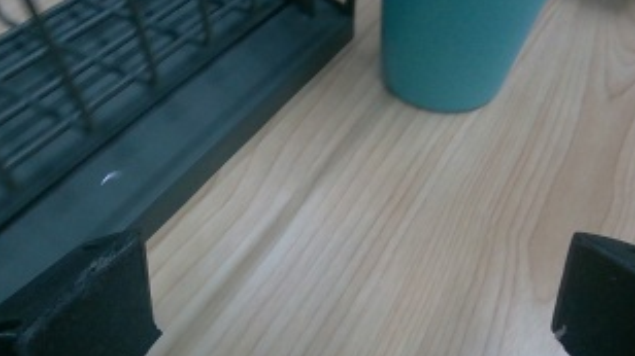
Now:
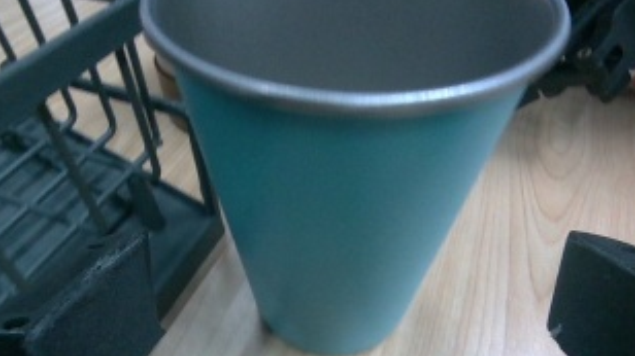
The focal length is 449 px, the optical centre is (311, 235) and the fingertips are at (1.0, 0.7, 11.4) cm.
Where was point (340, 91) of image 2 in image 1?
out of view
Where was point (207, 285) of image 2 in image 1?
[342, 64]
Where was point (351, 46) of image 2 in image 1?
out of view
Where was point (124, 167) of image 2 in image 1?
out of view
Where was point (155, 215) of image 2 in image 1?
[310, 4]
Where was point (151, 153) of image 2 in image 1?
out of view
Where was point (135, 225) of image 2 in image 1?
[292, 11]
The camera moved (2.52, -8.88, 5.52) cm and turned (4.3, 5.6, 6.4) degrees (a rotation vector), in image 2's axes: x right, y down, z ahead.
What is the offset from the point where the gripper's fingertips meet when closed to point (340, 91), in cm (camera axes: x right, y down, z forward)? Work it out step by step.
In image 1: out of view, so can't triangulate
Estimated depth: about 14.1 cm
Right of the camera = (x - centre x) * depth / focal length = (340 - 311) * 14.1 / 449 = 0.9 cm
Down from the camera = (y - centre y) * depth / focal length = (91 - 235) * 14.1 / 449 = -4.5 cm
From the fingertips = (right, down, depth) - fingertips = (0.9, -4.5, 14.1) - (1.0, 0.7, 11.4) = (-0.1, -5.2, 2.7) cm
Between the fingers? no
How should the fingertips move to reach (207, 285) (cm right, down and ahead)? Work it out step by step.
In image 1: (342, 64)
Lens distortion: small
Without the rotation = (342, 64) rotated by (-4.3, -5.6, -6.4) degrees = (281, 102)
Disparity in y = 102 - 285 = -183 px
Pixels from centre = 102 - 235 = -133 px
Depth = (focal length * move down - pixels from centre * move ahead) / disparity = (449 * (-8.88) - (-133) * 5.52) / (-183) = (-3987.12 - (-734.16)) / (-183) = -3252.96 / (-183) = 17.8 cm
Right of the camera = (x - centre x) * depth / focal length = (207 - 311) * 17.8 / 449 = -4.1 cm
Down from the camera = (y - centre y) * depth / focal length = (285 - 235) * 17.8 / 449 = 2.0 cm
From the fingertips = (right, down, depth) - fingertips = (-4.1, 2.0, 17.8) - (1.0, 0.7, 11.4) = (-5.1, 1.3, 6.4) cm
Between the fingers? no
